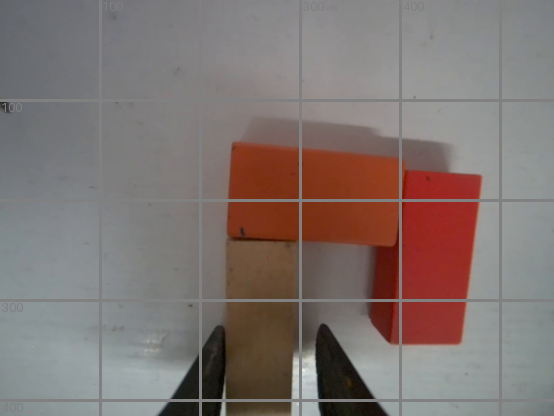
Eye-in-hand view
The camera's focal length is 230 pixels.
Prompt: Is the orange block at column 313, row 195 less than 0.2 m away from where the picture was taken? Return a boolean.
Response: true

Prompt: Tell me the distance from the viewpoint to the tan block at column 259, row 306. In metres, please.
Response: 0.082 m

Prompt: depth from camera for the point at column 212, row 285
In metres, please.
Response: 0.094 m

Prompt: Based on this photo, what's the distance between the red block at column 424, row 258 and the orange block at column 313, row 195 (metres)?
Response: 0.046 m

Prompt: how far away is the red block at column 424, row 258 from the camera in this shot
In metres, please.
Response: 0.085 m

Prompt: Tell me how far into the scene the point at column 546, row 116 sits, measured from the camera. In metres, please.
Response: 0.098 m

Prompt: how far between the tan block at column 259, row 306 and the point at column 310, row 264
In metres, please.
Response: 0.027 m

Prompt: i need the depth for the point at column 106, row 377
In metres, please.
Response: 0.093 m

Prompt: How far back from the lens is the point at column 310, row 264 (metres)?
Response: 0.097 m

